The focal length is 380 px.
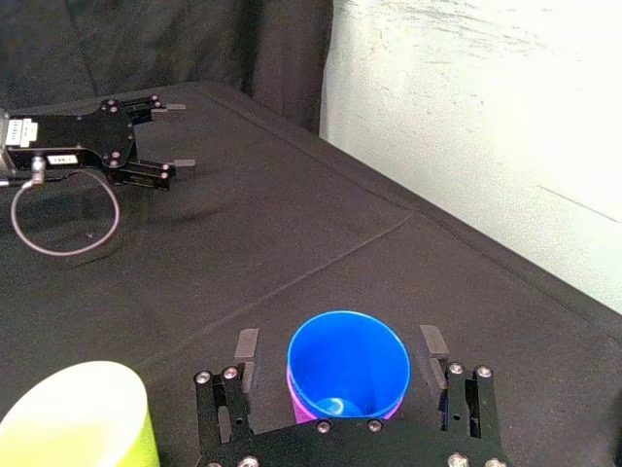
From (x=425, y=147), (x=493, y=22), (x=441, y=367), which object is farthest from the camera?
(x=425, y=147)

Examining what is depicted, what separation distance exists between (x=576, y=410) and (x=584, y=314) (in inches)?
4.23

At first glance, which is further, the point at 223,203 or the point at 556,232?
the point at 556,232

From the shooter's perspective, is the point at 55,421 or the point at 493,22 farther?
the point at 493,22

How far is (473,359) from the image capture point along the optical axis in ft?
1.013

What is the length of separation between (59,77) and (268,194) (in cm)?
47.4

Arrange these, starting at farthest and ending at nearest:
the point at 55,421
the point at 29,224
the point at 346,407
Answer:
the point at 29,224 > the point at 346,407 > the point at 55,421

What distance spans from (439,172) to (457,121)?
112mm

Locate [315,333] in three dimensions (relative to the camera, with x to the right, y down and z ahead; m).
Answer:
(0.000, 0.057, 0.235)

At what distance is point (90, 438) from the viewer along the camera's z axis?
21.3 cm

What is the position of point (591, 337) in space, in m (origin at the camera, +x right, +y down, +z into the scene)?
(0.242, 0.085, 0.332)

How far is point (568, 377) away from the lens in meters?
0.299

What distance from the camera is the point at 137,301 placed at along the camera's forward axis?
338mm

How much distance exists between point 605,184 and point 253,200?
0.502 meters

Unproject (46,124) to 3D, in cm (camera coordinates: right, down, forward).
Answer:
(-23.5, -10.1, 33.2)

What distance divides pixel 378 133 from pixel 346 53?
0.645ft

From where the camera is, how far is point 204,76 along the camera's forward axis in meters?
0.793

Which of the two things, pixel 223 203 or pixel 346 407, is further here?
pixel 223 203

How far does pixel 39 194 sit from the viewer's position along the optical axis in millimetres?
456

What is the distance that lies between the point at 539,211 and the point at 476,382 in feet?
1.942

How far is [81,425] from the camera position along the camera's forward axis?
208mm

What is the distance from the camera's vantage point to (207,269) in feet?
1.225

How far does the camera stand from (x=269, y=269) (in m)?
0.378
